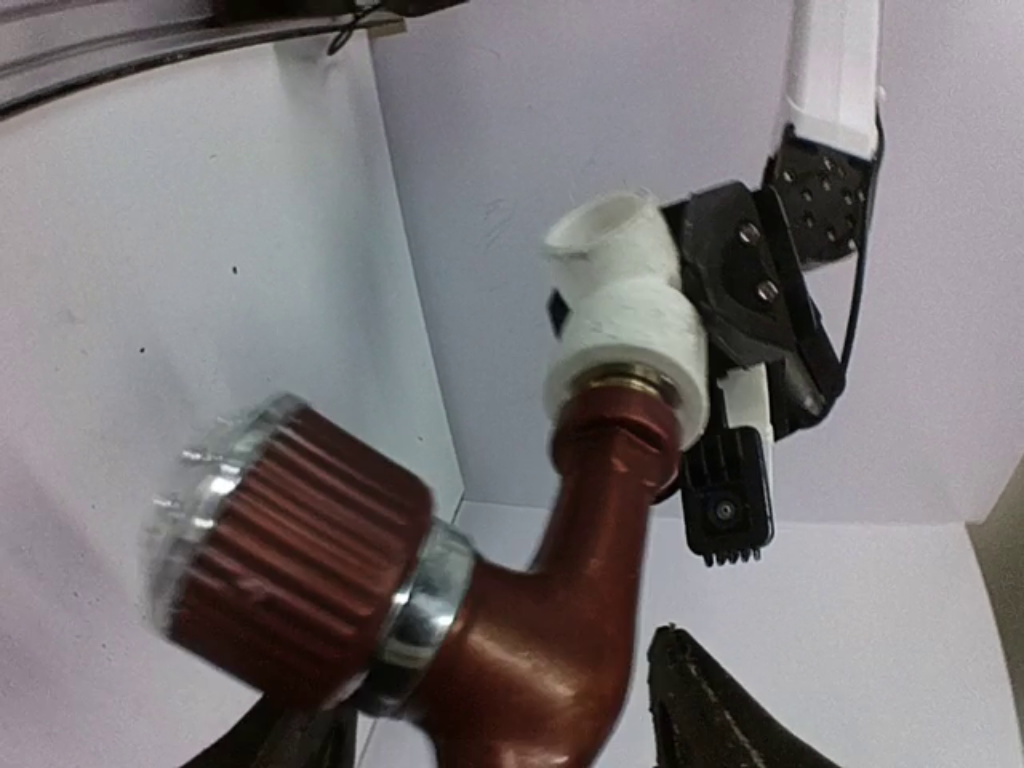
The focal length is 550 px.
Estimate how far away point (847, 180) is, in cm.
23.9
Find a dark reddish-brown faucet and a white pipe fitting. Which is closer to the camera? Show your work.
Dark reddish-brown faucet: pixel (432, 636), depth: about 7.9 cm
White pipe fitting: pixel (613, 256), depth: about 14.2 cm
Compare the depths: 7.9 < 14.2
Closer: dark reddish-brown faucet
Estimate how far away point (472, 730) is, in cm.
8.0
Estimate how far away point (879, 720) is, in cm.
52.9
